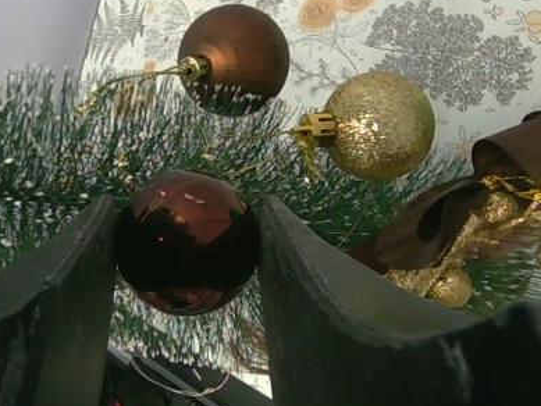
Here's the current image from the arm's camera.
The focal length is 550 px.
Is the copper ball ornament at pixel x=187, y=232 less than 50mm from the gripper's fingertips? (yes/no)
Yes.

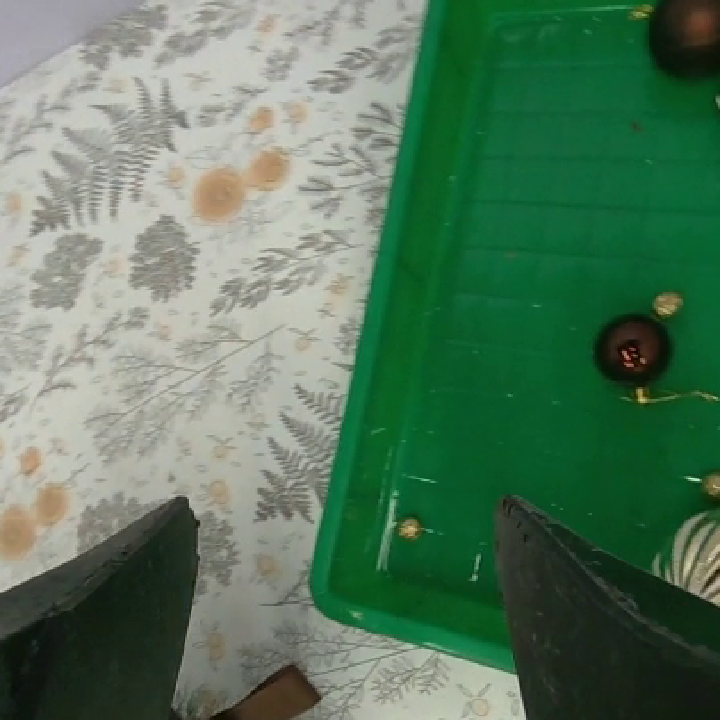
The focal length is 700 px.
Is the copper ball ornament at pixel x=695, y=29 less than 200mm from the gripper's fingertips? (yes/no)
No.

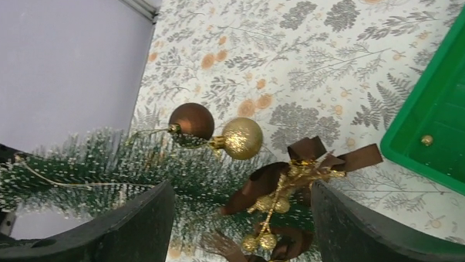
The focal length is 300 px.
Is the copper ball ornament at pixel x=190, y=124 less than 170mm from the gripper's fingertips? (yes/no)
Yes.

